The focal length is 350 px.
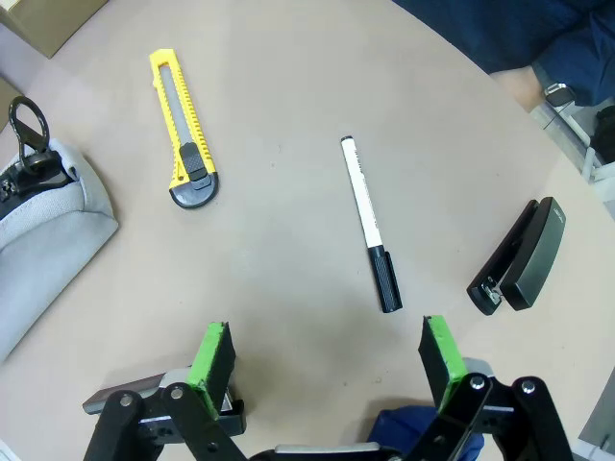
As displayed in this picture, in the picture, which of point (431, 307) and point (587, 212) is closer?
point (431, 307)

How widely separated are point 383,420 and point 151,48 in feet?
1.200

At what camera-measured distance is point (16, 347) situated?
213mm

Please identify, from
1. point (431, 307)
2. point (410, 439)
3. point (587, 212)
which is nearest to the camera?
point (410, 439)

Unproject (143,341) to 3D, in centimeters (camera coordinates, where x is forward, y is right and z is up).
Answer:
(23.1, -12.3, -7.8)

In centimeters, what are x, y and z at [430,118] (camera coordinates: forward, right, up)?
(28.2, 10.8, 10.5)

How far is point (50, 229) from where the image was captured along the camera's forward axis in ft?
0.564

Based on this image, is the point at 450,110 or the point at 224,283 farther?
the point at 450,110

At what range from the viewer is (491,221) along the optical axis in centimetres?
27.8

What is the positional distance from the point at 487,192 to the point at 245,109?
8.71 inches

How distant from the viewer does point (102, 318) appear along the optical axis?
229mm

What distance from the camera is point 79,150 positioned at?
0.241 metres

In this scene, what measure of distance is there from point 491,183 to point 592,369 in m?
0.256

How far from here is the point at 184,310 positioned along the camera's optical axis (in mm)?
238

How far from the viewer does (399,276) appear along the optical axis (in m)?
0.261

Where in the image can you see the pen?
(369,223)

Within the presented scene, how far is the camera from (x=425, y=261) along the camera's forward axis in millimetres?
265

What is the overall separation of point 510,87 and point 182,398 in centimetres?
40.2
